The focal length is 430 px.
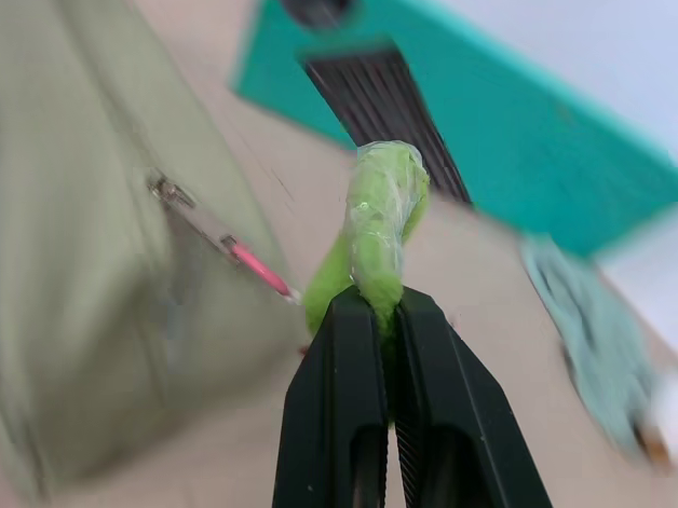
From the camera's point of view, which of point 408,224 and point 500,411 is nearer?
point 500,411

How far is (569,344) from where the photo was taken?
40.2cm

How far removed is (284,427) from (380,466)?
0.052ft

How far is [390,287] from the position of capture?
0.081 metres

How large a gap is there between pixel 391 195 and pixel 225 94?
281mm

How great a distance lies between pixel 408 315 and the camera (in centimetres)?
7.6

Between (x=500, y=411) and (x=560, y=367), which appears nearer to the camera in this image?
(x=500, y=411)

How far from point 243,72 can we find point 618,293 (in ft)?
1.776

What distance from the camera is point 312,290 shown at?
116 mm

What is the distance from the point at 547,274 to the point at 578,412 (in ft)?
0.501

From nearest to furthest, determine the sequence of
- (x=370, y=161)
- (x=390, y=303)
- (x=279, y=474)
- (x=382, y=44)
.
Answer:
(x=279, y=474), (x=390, y=303), (x=370, y=161), (x=382, y=44)

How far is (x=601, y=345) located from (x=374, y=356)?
449 mm

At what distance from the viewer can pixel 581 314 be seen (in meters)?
0.442

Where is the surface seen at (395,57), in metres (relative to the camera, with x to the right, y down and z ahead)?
(0.044, -0.153, 0.331)

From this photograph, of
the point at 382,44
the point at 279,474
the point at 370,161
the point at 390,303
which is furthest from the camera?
the point at 382,44

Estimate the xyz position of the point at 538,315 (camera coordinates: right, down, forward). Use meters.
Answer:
(0.189, 0.058, 0.407)

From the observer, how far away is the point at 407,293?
0.084 meters

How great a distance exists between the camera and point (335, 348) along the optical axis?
0.222ft

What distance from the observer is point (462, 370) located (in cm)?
6.7

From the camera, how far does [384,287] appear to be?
3.17 inches

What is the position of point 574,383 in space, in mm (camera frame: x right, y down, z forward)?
(205, 113, 372)

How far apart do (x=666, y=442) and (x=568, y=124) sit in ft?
0.913
